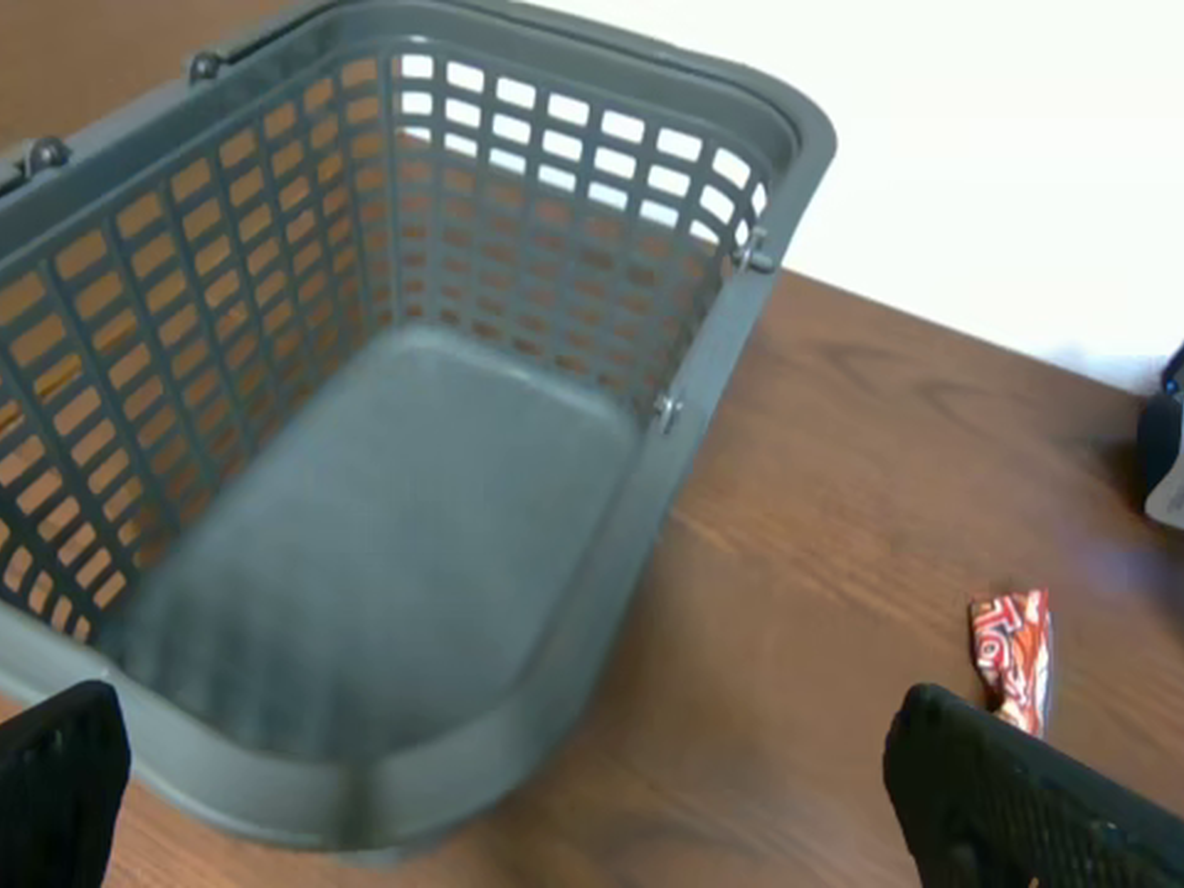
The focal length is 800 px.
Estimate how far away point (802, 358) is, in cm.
68.8
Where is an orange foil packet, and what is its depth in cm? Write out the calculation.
Pixel: (1015, 632)
Endpoints: (978, 669), (1049, 662)
Size in the image = sqrt((1049 - 978)**2 + (669 - 662)**2) = 71 px
Real size ~ 4.2 cm
Distance from the camera = focal length * real size / size in the image = 800 * 4.2 / 71 = 47.3 cm
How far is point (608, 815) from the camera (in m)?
0.44
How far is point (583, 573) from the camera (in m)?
0.23
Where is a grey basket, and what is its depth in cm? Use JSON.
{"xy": [218, 418], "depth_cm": 49.7}
